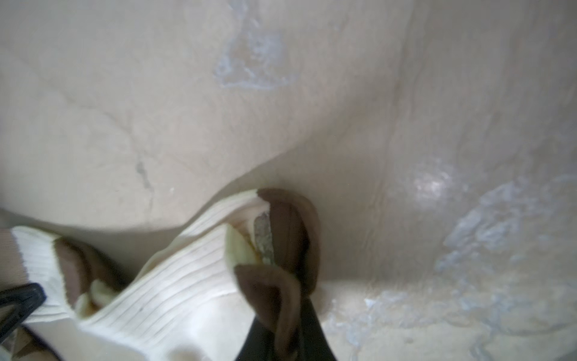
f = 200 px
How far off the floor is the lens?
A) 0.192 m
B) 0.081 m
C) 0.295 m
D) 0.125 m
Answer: B
